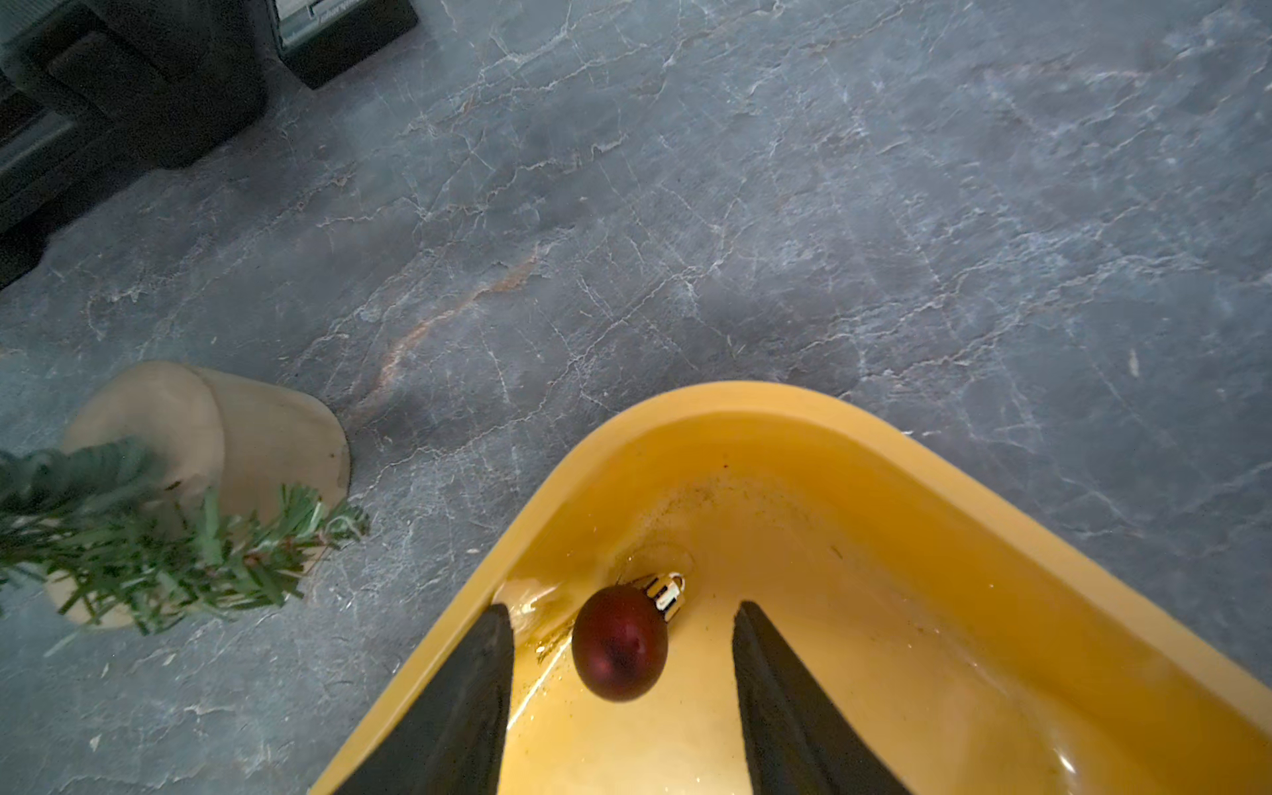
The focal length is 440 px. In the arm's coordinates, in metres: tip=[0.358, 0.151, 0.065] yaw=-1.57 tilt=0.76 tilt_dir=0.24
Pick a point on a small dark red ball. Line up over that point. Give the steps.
Small dark red ball: pixel (620, 646)
Where the gripper would land: (654, 609)
Gap right in the picture ≈ -0.009 m
Gap up in the picture ≈ -0.008 m
Picture right, in the arm's axes = (cos(yaw), sin(yaw)) = (cos(-1.57), sin(-1.57)) = (0.001, -1.000)
Picture up, in the arm's axes = (-sin(yaw), cos(yaw)) = (1.000, 0.001)
Move = gap right × picture right + gap up × picture up = -0.009 × (0.001, -1.000) + (-0.008) × (1.000, 0.001) = (-0.008, 0.009) m
New position = tip + move = (0.358, 0.151) + (-0.008, 0.009) = (0.350, 0.160) m
Length of the move = √((-0.008)² + 0.009²) = 0.012 m
Lined up before the move (within 0.02 m)? 0.012 < 0.02, so yes
